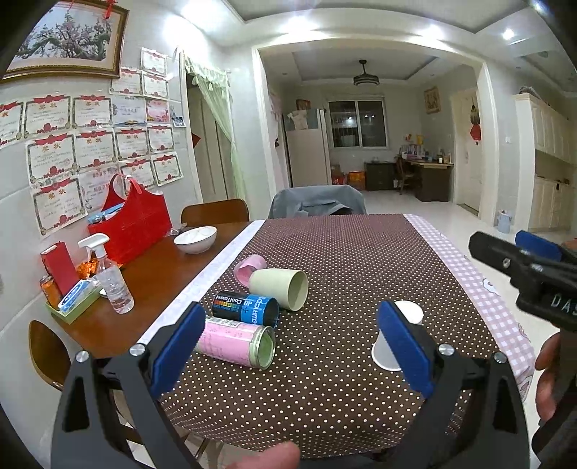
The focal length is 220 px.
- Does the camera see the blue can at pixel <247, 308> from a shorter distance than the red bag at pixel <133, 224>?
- Yes.
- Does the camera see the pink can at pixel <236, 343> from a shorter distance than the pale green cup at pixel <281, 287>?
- Yes.
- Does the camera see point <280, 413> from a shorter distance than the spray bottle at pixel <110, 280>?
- Yes.
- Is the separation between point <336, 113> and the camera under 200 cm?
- No.
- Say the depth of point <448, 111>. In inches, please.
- 106.3 in.
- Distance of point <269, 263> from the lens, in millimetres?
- 618 mm from the camera.
